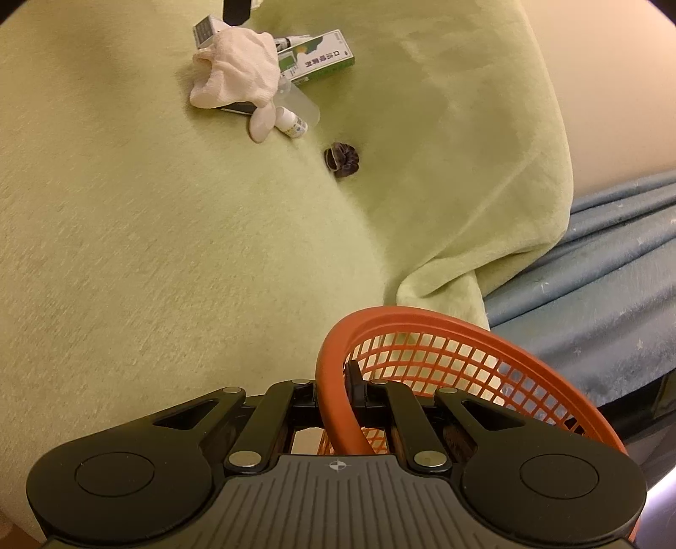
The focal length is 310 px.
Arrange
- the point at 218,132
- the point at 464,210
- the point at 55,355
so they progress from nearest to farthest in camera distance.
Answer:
the point at 55,355 < the point at 218,132 < the point at 464,210

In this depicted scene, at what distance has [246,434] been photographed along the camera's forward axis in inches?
2.61

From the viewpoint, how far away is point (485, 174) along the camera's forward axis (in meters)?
0.463

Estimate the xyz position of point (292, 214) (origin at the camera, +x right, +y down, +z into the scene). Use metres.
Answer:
(-0.037, -0.102, 0.360)

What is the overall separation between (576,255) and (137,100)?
726 millimetres

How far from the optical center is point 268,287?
0.285 m

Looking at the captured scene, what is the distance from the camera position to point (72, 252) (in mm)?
130

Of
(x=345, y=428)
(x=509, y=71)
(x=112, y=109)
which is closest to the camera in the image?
(x=345, y=428)

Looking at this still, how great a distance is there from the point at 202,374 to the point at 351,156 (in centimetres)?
42.5

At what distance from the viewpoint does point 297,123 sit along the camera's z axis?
0.381 m

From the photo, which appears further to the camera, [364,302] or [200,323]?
[364,302]

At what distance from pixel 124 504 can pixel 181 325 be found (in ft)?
0.532

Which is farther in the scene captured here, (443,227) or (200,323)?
(443,227)

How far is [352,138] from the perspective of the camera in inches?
19.63

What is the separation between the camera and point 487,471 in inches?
1.96

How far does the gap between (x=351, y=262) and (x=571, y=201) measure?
48.9 centimetres

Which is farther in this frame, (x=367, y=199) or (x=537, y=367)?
(x=367, y=199)

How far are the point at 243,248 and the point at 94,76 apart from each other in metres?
0.197

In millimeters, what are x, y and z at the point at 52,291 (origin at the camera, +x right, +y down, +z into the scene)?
(-134, -6, 116)

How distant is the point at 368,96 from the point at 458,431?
53.0 cm

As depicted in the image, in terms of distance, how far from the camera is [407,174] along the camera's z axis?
0.517 metres

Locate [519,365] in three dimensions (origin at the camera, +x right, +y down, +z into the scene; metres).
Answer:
(0.126, 0.041, 0.178)

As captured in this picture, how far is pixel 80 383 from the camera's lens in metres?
0.120
